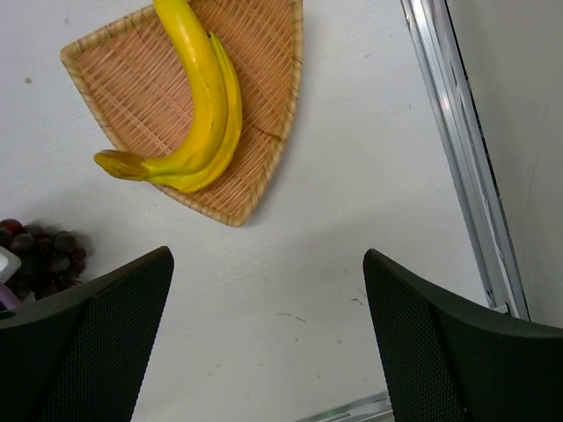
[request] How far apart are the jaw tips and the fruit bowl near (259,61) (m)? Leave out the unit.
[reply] 0.243
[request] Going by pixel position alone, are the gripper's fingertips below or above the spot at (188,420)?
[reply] Above.
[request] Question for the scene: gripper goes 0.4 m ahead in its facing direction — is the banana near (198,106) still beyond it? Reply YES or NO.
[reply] NO.
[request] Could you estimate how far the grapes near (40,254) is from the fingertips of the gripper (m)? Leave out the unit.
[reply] 0.299
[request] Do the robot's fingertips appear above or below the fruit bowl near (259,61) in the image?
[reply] Below.
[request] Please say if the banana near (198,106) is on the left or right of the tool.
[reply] left
